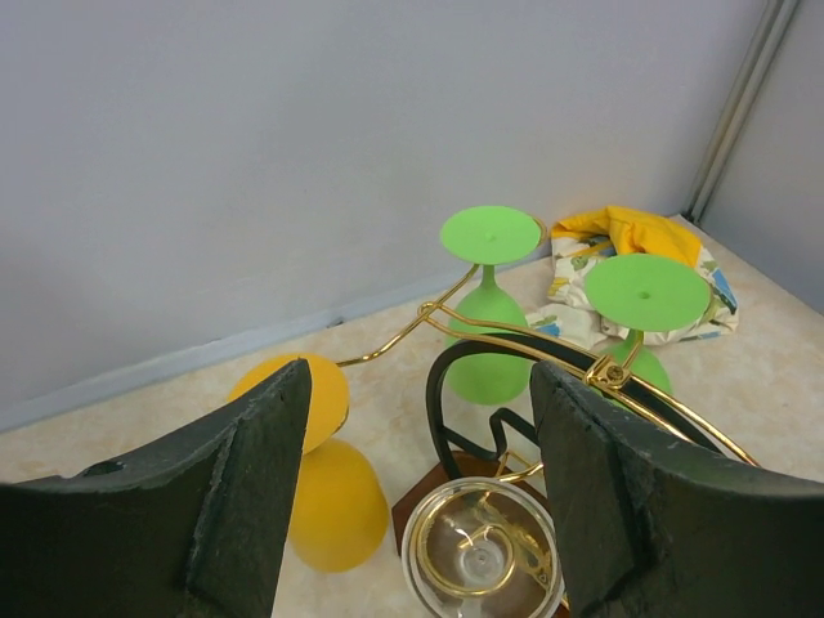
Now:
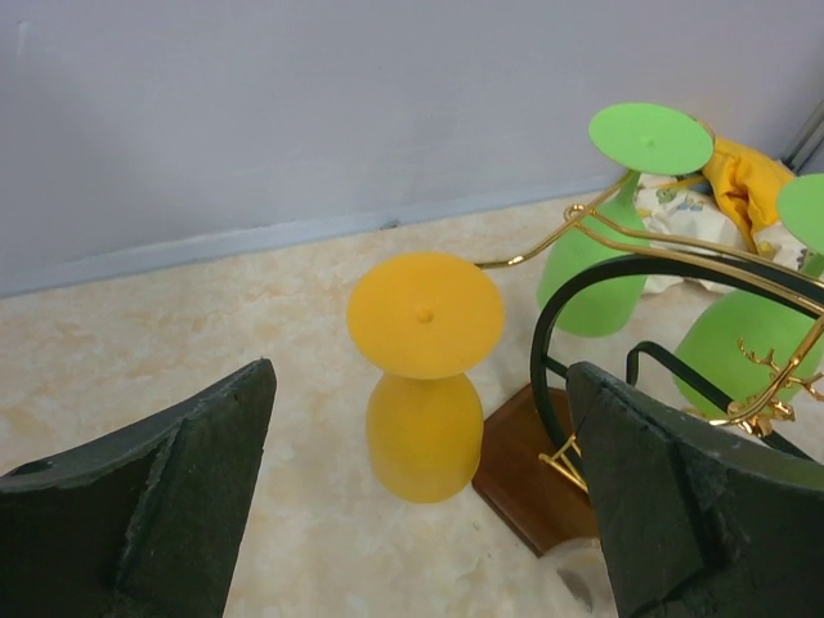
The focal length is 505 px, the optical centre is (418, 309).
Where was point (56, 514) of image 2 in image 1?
on the gripper
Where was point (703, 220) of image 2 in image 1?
hidden
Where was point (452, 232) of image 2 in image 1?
[393, 321]
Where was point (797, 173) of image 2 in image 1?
[698, 223]
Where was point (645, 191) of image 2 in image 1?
[562, 260]
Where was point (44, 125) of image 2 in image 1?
[1, 282]
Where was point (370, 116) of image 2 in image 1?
[301, 232]
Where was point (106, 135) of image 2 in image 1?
[59, 283]
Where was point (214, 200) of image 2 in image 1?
[167, 323]
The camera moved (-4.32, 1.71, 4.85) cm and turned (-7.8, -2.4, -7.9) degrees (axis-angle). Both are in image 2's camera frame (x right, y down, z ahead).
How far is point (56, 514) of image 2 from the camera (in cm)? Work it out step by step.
In image 1: it moves with the camera, so can't triangulate
Depth ~ 6.2 cm
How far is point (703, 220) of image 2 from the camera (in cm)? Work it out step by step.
In image 1: hidden, so can't triangulate
Depth ~ 55.9 cm
